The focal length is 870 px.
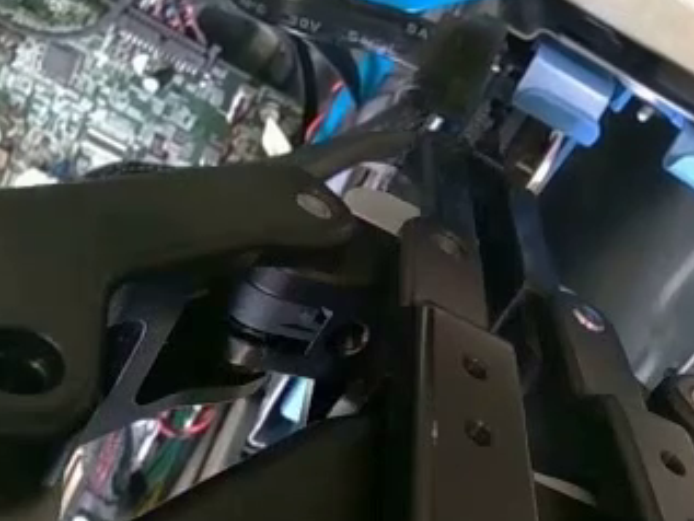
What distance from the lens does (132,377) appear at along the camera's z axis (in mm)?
100

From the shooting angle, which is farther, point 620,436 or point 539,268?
point 539,268

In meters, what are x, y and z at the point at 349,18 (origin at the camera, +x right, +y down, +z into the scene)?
(0.000, -0.035, 0.125)

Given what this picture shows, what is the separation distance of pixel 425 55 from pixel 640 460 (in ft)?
0.210

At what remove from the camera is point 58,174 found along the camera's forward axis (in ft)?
1.095

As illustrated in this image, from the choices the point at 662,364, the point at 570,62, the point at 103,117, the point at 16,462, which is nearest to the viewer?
the point at 16,462

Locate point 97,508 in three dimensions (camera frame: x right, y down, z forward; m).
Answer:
(-0.086, 0.087, 0.316)

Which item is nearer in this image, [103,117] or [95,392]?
[95,392]

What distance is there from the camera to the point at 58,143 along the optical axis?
328 mm

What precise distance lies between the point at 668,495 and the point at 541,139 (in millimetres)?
93

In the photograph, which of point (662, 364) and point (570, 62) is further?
point (662, 364)

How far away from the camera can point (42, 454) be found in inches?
2.77

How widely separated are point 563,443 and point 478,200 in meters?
0.060

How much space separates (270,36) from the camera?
30.4 centimetres

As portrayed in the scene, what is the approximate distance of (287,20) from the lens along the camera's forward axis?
126 millimetres

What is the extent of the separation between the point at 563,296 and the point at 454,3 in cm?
5.3

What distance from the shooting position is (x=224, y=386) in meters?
0.115

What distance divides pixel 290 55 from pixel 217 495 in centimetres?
24.4

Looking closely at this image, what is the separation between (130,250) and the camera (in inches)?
3.58

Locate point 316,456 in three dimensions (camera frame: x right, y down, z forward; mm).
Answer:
(-3, 19, 85)

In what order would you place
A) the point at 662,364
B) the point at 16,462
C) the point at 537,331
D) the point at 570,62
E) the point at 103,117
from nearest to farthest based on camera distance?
the point at 16,462 → the point at 537,331 → the point at 570,62 → the point at 662,364 → the point at 103,117

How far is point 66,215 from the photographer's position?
0.091 m

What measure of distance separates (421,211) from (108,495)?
22.3 centimetres
